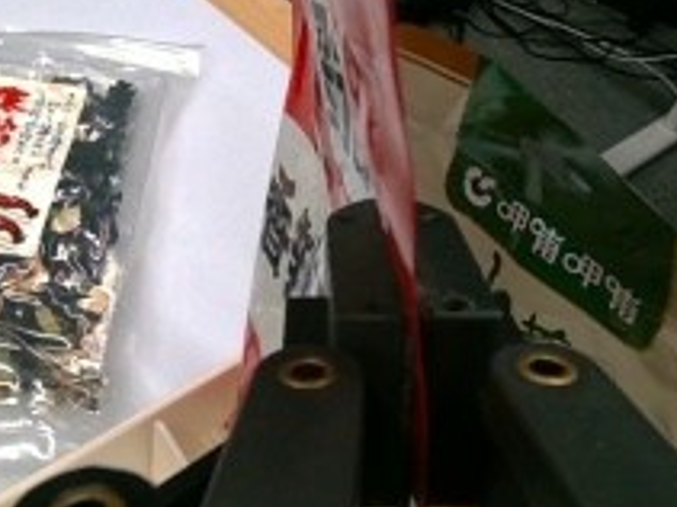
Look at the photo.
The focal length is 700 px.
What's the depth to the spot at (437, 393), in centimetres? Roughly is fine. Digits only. 8
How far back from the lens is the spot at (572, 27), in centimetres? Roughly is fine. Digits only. 184
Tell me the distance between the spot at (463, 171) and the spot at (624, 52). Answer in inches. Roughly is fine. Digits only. 71
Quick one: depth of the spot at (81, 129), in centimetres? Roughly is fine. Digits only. 35
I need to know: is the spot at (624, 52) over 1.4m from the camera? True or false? true
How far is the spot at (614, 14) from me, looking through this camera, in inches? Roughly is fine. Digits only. 76
